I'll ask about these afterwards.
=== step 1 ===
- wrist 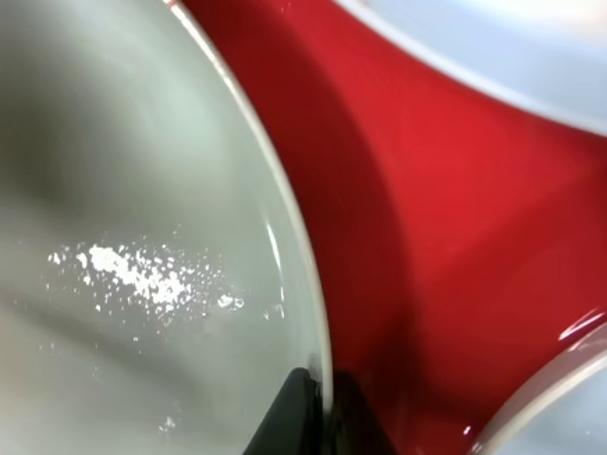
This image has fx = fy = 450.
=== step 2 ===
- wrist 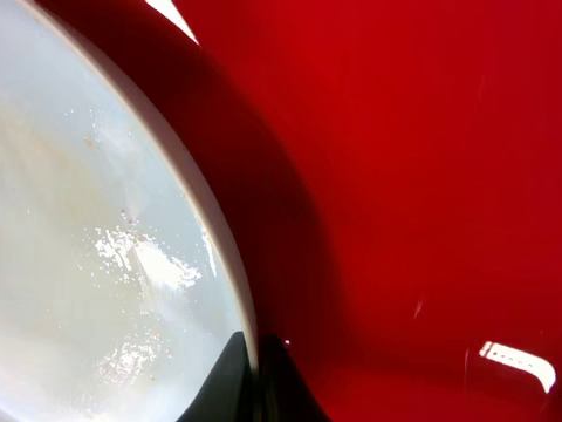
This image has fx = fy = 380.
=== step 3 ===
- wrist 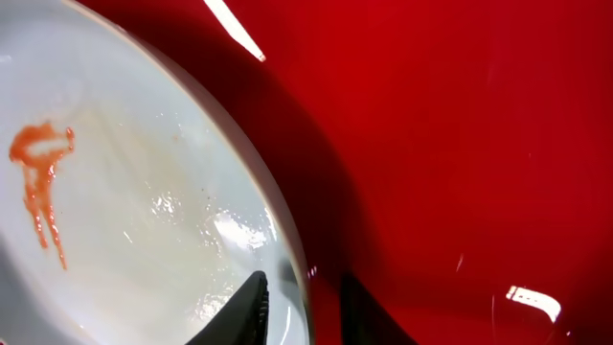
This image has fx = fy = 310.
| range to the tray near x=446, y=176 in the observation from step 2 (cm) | 7.8 |
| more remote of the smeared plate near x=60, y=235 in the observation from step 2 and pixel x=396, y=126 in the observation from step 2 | smeared plate near x=60, y=235 in the observation from step 2 |
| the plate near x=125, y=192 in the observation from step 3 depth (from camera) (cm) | 11.7 |
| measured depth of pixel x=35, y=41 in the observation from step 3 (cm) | 10.6 |
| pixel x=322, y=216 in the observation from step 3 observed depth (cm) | 9.5 |
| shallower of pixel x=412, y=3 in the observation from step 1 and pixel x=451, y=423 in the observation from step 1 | pixel x=412, y=3 in the observation from step 1 |
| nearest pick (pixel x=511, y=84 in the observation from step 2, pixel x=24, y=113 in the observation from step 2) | pixel x=511, y=84 in the observation from step 2 |
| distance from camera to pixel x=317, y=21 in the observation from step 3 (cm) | 7.6 |
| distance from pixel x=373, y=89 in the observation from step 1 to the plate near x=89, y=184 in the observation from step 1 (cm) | 6.6 |
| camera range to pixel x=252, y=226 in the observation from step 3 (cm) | 10.3 |
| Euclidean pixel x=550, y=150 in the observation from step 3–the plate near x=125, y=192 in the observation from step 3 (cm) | 13.3 |
